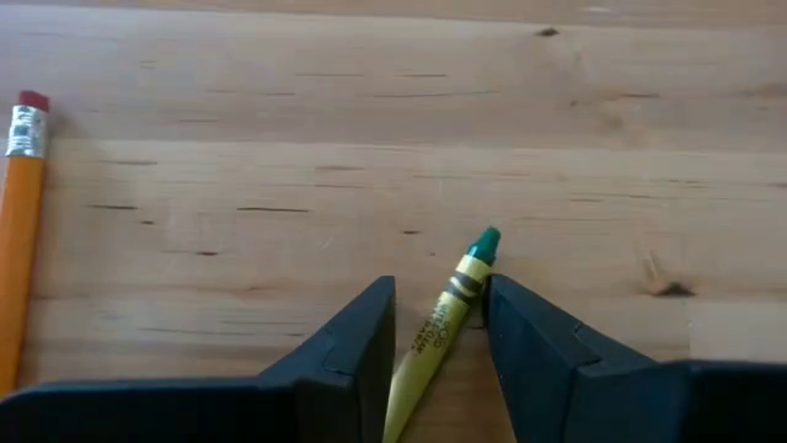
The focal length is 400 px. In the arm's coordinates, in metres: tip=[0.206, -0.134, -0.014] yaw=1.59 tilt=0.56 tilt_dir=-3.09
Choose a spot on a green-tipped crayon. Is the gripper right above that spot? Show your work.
Green-tipped crayon: at (445, 323)
Where the gripper would land: (438, 291)
Offset right in the image ≈ 0.001 m
Offset up in the image ≈ -0.009 m
Image right, in the arm's axes = (cos(yaw), sin(yaw)) = (cos(1.59), sin(1.59)) = (-0.019, 1.000)
Image up, in the arm's axes = (-sin(yaw), cos(yaw)) = (-1.000, -0.019)
Move = offset right * image right + offset up * image up = 0.001 * (-0.019, 1.000) + (-0.009) * (-1.000, -0.019) = (0.009, 0.001) m
New position = tip + move = (0.206, -0.134) + (0.009, 0.001) = (0.215, -0.133) m
Distance to move = sqrt(0.009^2 + 0.001^2) = 0.009 m
Lined up (within 0.02 m)? 0.009 < 0.02, so yes
